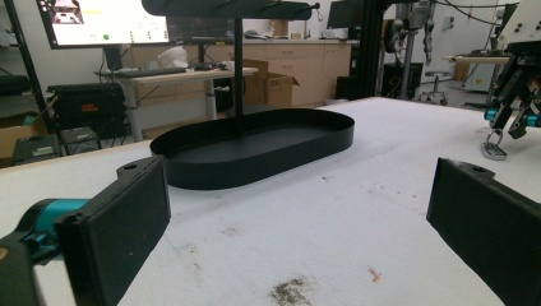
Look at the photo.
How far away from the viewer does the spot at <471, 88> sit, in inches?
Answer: That's 145.5 in.
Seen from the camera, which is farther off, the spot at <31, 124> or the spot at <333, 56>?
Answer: The spot at <333, 56> is farther.
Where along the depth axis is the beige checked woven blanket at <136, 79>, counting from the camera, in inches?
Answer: This image doesn't seem to have a beige checked woven blanket in it.
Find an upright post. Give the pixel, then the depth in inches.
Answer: <237, 77>, 15.8 in
